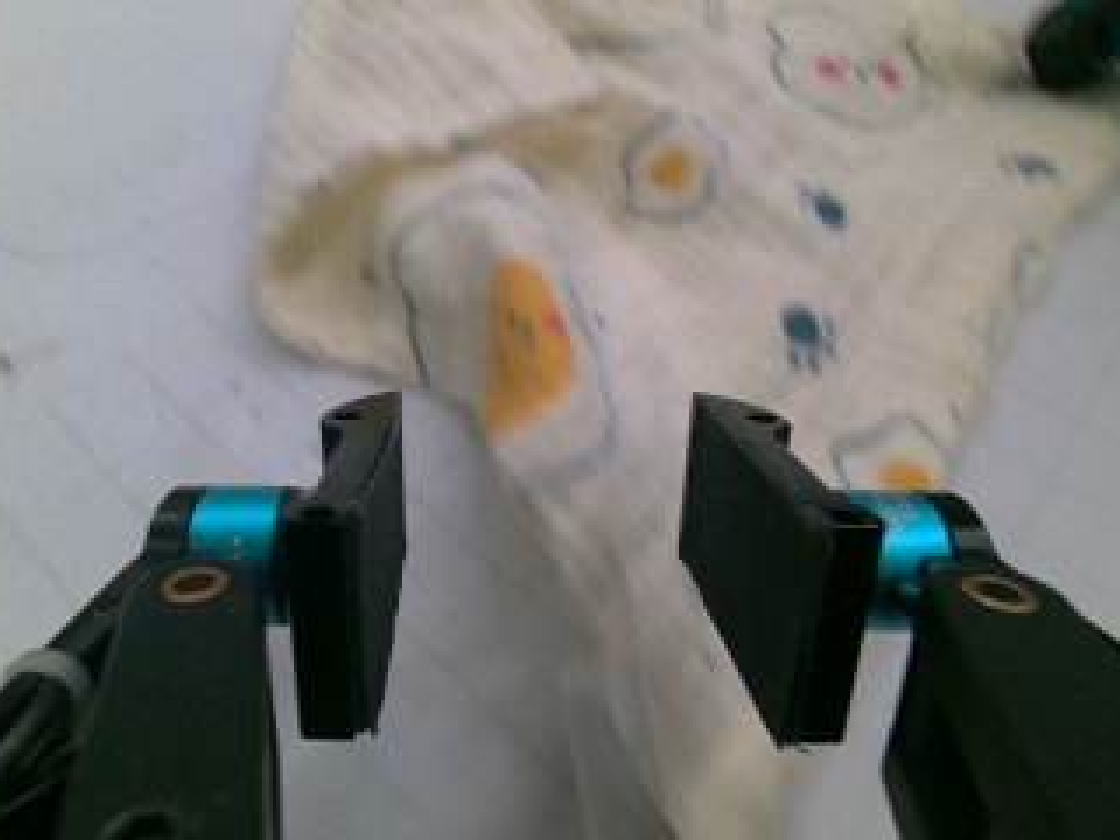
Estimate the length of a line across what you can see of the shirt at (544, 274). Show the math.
True size ≈ 19.3 cm
Opposite edges: (269, 131), (946, 484)
Size in the image = sqrt((946 - 269)^2 + (484 - 131)^2) = 764 px
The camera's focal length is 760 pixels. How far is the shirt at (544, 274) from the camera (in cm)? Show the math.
Distance from the camera = focal length * true size / size in the image = 760 * 19.3 / 764 = 19.2 cm
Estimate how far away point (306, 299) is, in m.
0.183
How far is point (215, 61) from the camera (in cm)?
24.4
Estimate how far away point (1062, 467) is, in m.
0.166
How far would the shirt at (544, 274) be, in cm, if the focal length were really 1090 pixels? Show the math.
Distance from the camera = focal length * true size / size in the image = 1090 * 19.3 / 764 = 27.5 cm
